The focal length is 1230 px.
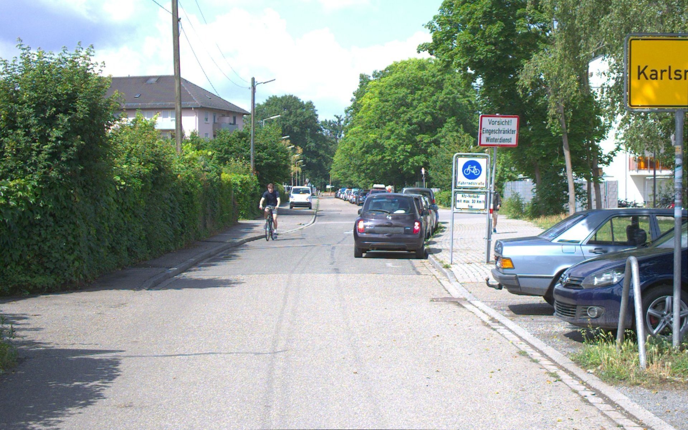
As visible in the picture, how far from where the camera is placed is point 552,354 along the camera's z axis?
11786mm

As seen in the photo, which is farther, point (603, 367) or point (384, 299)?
point (384, 299)

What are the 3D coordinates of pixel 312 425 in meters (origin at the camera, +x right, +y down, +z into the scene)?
(-0.19, 1.43, 8.20)

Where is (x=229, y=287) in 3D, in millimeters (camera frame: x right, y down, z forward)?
(-1782, 1207, 19470)

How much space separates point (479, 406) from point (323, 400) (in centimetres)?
116

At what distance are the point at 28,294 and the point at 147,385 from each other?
8.56m

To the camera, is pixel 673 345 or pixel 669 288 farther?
pixel 669 288

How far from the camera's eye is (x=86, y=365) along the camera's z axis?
10.7 meters

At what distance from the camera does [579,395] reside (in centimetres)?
956

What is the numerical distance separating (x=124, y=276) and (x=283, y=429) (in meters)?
13.2

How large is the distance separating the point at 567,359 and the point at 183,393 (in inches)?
157

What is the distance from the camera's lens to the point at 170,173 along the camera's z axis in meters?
27.0

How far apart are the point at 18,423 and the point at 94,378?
1.89 meters

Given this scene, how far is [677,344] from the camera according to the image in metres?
12.1

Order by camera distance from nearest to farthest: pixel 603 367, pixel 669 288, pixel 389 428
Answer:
pixel 389 428 → pixel 603 367 → pixel 669 288

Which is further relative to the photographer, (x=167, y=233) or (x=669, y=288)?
(x=167, y=233)

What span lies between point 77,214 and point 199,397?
9852 millimetres

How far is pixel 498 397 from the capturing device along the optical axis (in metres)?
9.41

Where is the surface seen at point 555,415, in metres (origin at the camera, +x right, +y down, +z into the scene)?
(1.51, 1.44, 8.66)

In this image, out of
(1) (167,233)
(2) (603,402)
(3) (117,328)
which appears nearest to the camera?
(2) (603,402)

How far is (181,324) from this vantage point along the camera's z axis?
555 inches

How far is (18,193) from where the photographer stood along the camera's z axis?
57.4ft

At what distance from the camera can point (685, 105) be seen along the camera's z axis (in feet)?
34.2
